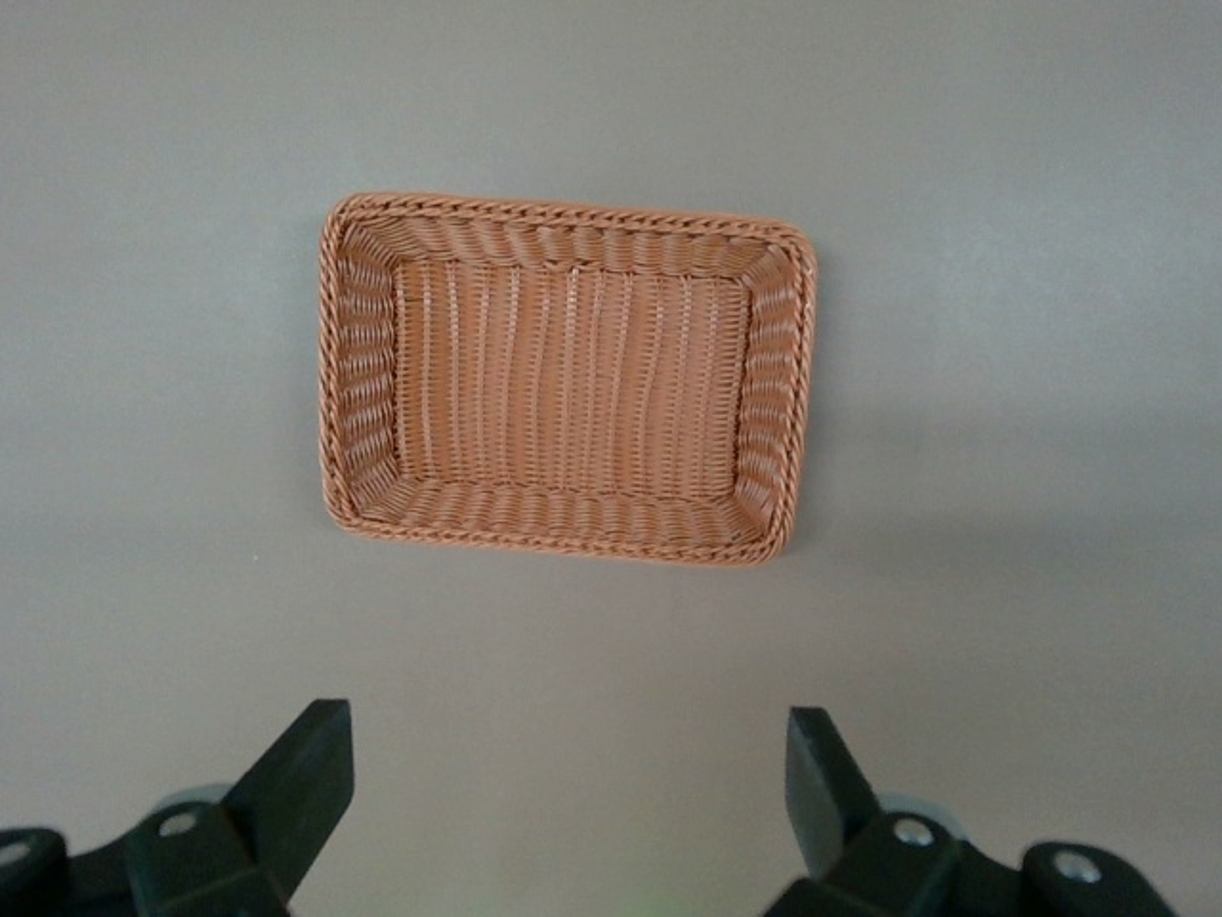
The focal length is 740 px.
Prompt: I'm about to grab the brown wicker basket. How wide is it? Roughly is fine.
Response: 24 centimetres

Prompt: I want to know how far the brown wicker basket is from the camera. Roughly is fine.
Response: 58 centimetres

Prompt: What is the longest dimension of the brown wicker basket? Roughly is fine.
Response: 34 centimetres

